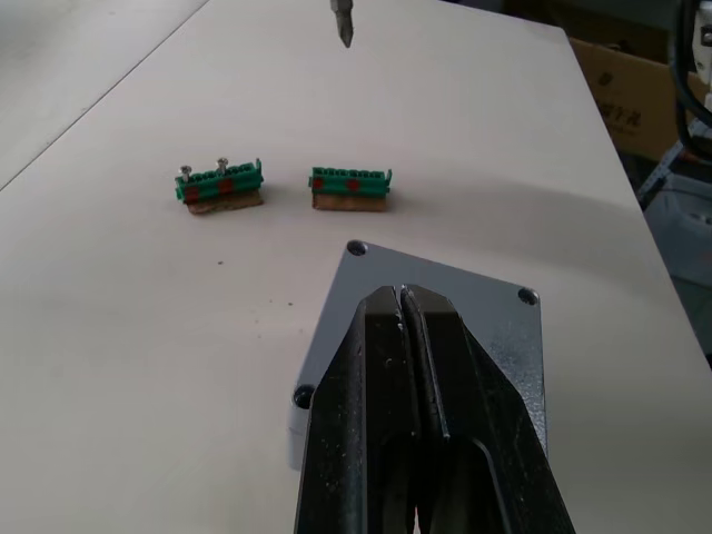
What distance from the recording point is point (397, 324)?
0.074 m

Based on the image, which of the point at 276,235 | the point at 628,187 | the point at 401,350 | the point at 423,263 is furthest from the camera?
the point at 628,187

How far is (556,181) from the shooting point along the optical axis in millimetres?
319

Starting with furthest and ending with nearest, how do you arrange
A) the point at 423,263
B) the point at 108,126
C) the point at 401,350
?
the point at 108,126
the point at 423,263
the point at 401,350

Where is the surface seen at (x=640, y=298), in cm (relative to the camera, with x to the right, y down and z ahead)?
(16.7, 1.9, 25.5)

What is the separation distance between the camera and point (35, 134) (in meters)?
0.270

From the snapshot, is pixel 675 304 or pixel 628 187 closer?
pixel 675 304

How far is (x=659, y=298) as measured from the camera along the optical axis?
25.8cm

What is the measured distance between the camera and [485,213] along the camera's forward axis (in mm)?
282

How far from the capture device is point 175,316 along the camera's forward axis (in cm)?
20.2

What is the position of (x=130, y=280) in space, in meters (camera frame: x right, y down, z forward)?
(-0.110, 0.007, 0.211)

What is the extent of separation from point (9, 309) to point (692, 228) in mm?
1419

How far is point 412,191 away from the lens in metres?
0.286

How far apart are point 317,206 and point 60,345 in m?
0.146

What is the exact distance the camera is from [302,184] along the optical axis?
0.904 ft

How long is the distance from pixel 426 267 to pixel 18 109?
291 millimetres

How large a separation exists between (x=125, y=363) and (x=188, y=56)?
0.278 m

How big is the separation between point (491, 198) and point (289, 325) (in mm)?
166

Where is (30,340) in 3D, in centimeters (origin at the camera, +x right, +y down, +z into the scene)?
(-13.8, 3.2, 18.4)

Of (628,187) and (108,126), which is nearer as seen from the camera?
(108,126)

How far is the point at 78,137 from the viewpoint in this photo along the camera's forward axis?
0.273 metres

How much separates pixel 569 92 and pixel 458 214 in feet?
0.778

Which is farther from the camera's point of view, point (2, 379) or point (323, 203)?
point (323, 203)
